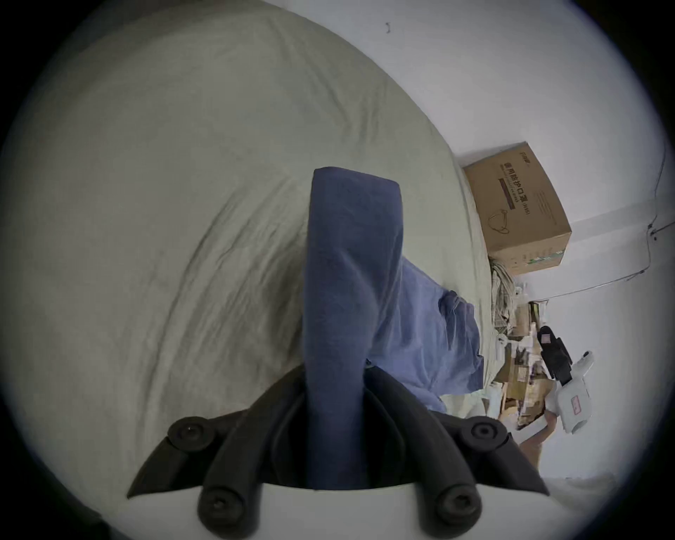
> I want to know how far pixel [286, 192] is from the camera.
Roughly 15.6 cm.
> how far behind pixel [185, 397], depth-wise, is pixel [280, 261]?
Roughly 6.2 cm.
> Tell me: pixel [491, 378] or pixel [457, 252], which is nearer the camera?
Pixel [457, 252].
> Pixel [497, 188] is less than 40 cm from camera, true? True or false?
False.
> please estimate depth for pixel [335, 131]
Roughly 21.8 cm.
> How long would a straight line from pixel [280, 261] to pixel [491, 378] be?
Roughly 96.7 cm.
